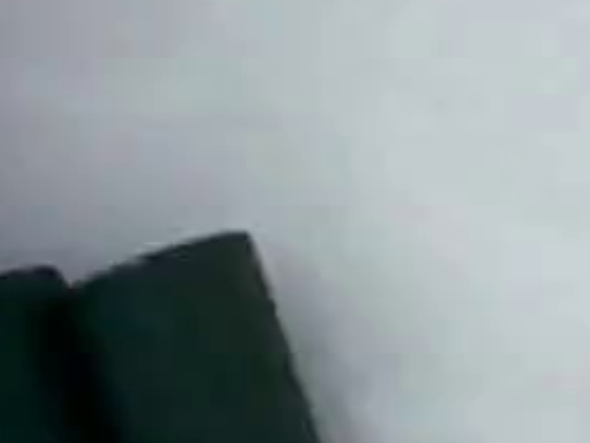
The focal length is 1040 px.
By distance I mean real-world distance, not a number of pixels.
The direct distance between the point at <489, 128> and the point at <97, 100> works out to 0.085 m.
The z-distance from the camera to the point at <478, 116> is 0.224 m.
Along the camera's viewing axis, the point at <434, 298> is 0.221 m out.
